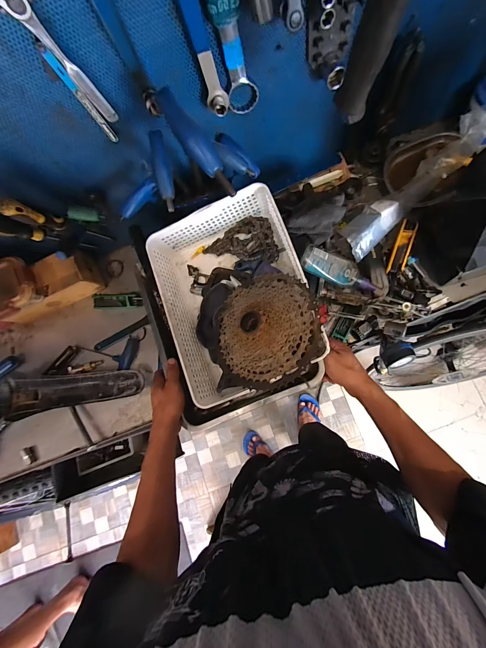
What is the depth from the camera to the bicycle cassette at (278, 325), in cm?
44.9
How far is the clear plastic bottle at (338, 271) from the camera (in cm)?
59.3
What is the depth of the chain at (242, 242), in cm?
55.6
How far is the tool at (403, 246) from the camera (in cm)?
62.2
